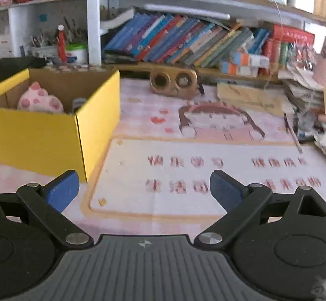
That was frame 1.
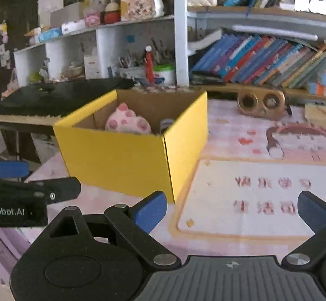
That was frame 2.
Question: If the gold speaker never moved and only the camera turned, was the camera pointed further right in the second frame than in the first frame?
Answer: No.

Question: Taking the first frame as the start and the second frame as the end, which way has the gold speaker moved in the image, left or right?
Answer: Right.

